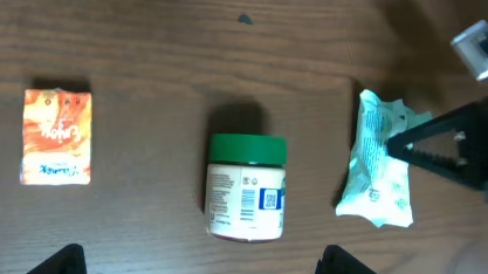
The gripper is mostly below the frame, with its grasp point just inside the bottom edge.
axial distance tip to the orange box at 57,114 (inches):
8.0
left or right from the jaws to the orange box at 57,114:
left
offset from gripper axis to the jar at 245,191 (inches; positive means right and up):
1.4, -3.9
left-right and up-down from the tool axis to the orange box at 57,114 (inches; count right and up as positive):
-4.4, -1.9
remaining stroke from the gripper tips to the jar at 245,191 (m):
0.175
